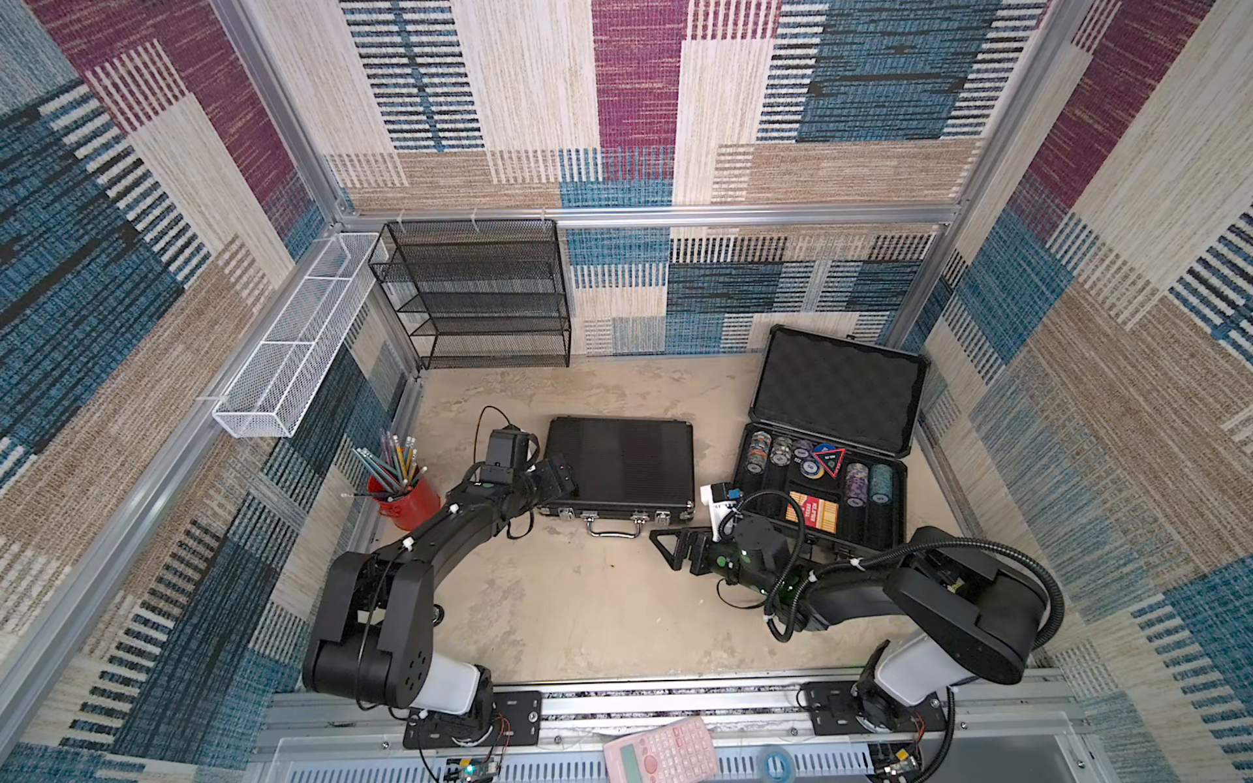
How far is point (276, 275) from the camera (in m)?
0.796
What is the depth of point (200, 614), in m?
0.651
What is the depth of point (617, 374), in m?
1.206
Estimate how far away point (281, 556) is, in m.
0.802
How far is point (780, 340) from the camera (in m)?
1.075
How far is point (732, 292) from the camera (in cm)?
113.3
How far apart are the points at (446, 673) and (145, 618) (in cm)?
35.5
